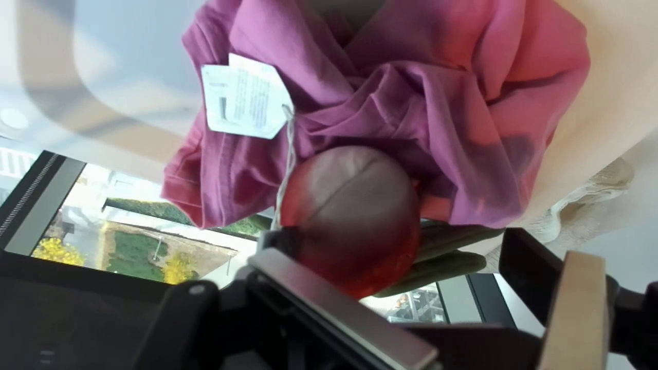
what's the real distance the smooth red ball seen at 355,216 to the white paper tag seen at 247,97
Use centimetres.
~7.6 centimetres

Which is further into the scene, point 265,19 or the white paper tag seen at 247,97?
The white paper tag seen at 247,97

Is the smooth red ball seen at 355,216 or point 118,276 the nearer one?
The smooth red ball seen at 355,216

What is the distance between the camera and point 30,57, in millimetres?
~181 millimetres

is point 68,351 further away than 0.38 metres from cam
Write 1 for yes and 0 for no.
1

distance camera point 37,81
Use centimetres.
~19.0 centimetres

